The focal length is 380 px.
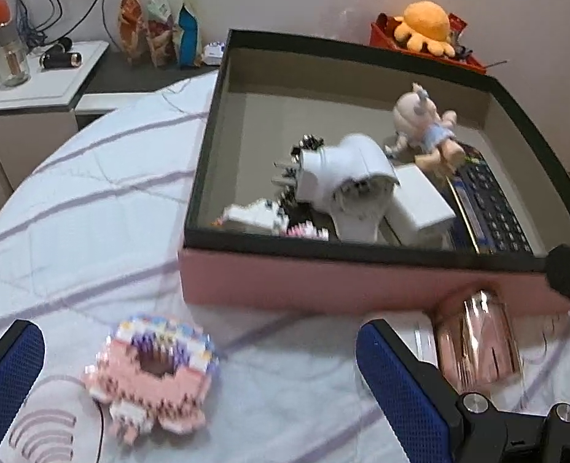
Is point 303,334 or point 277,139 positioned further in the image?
point 277,139

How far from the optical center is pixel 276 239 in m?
0.160

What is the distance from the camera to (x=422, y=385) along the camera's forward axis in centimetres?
8.2

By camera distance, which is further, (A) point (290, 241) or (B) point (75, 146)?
(B) point (75, 146)

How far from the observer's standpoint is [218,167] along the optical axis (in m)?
0.261

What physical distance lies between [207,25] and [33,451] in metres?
1.166

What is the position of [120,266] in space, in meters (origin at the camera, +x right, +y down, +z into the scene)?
(-0.092, 0.021, 0.198)

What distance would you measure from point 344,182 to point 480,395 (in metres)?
0.149

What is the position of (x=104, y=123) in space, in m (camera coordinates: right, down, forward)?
(-0.150, -0.092, 0.284)

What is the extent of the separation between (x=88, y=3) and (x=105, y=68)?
0.786 feet

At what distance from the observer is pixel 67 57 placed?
33.29 inches

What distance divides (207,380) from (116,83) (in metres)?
0.977

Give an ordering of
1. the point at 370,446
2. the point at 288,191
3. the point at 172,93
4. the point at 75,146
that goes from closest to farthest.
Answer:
1. the point at 370,446
2. the point at 288,191
3. the point at 75,146
4. the point at 172,93

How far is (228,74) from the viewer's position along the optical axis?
1.005ft

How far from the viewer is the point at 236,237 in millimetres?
158

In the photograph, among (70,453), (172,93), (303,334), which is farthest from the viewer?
(172,93)

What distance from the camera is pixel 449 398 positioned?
77mm

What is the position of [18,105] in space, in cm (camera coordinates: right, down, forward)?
(-66.4, -32.4, 74.8)

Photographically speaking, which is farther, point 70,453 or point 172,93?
point 172,93

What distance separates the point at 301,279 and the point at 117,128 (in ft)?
0.674

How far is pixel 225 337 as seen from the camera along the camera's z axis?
18.5 cm

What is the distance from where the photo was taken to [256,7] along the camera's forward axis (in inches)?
39.23

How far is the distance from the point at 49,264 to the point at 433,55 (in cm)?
105.3
